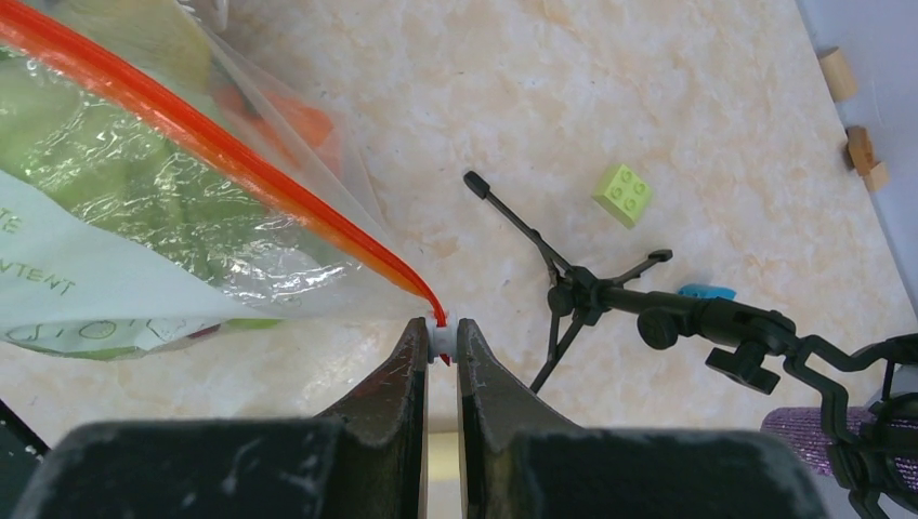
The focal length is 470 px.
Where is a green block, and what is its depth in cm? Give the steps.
Location: (623, 191)
Endpoints: (603, 177), (643, 210)
Size in the image = sqrt((643 - 603)**2 + (210 - 177)**2) = 52 px
Physical size ~ 4.4 cm
Depth = focal length * physical size / size in the image = 470 * 4.4 / 52 = 39.8 cm
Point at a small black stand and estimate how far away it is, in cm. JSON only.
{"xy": [572, 292], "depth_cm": 32.7}
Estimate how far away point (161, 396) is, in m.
0.301
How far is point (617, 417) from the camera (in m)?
0.416
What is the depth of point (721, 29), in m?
0.424
